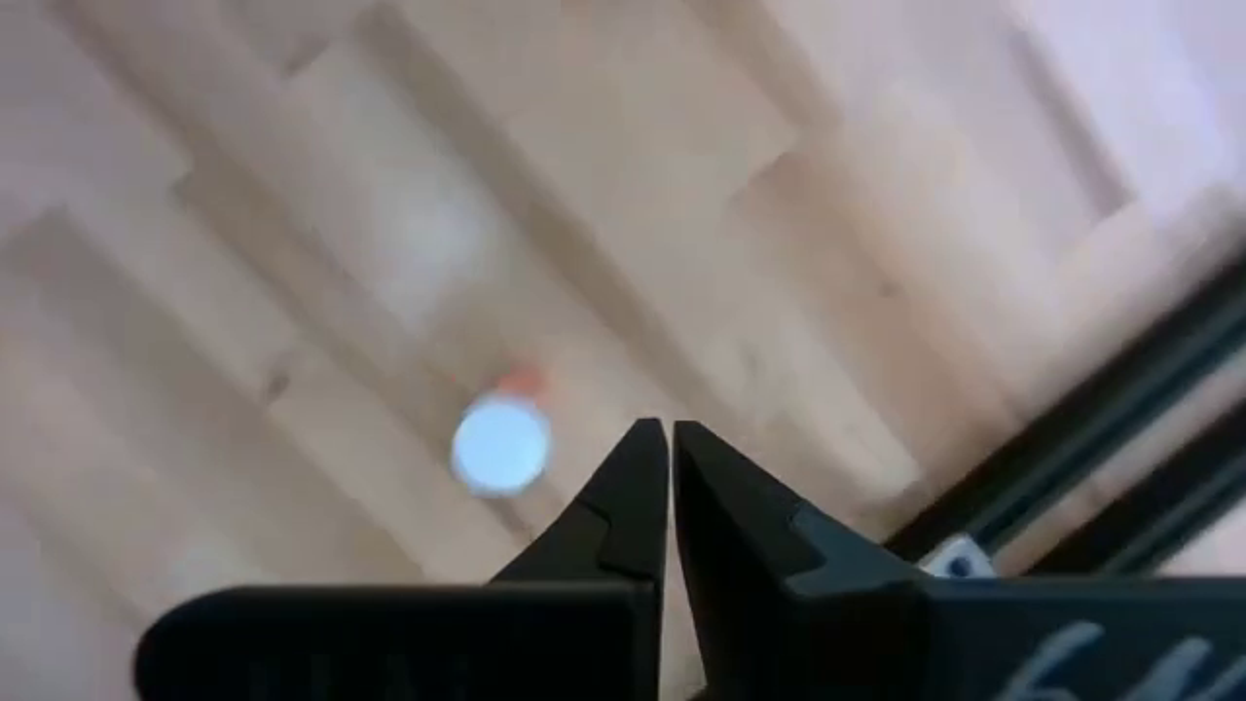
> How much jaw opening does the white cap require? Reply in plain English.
About 2.7 centimetres.
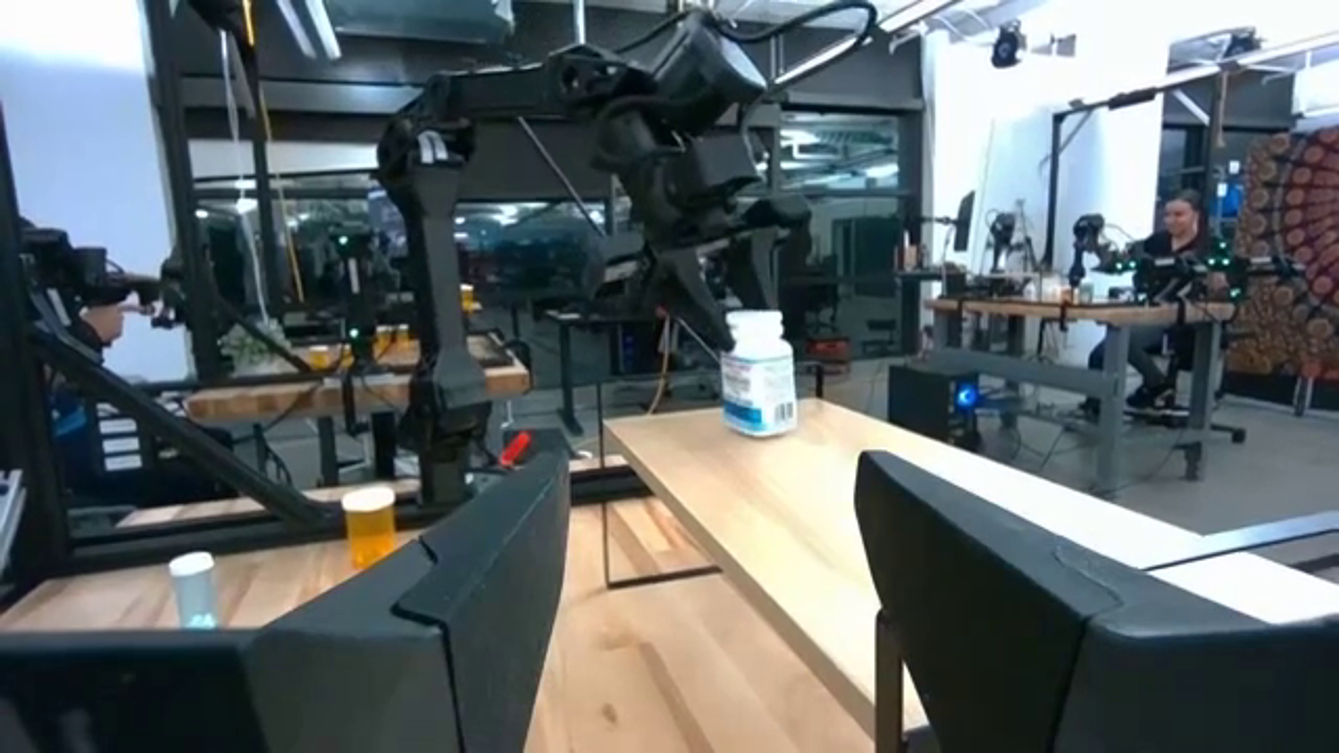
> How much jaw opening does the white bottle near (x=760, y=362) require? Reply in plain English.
About 5.0 centimetres.
